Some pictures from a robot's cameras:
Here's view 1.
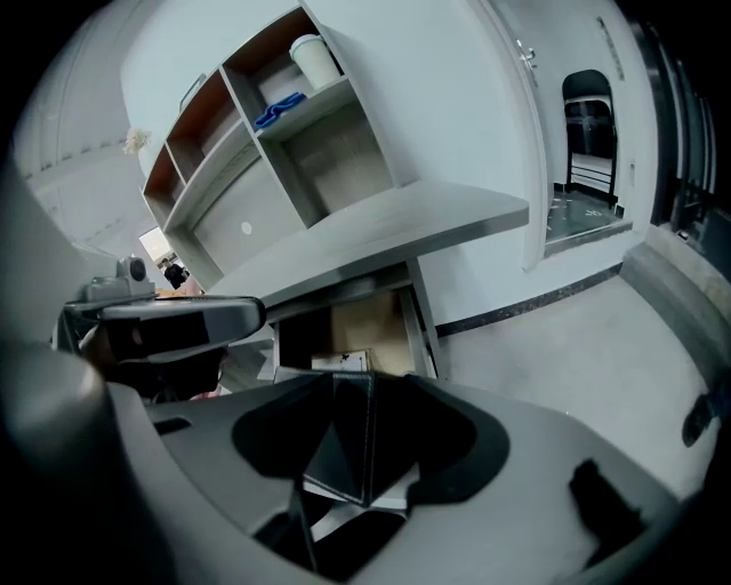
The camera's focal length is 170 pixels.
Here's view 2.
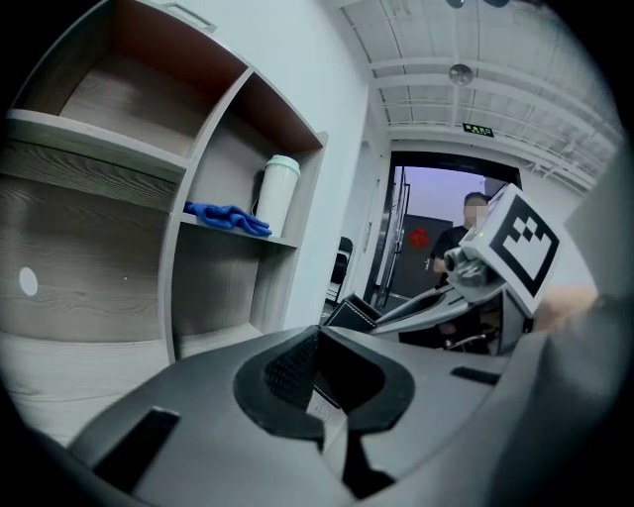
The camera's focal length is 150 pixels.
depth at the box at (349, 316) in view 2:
14.6 cm
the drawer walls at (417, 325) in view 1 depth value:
16.1 cm
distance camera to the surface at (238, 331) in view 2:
36.8 cm
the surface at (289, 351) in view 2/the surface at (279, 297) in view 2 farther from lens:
The surface at (279, 297) in view 2
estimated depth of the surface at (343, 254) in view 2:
196.5 cm
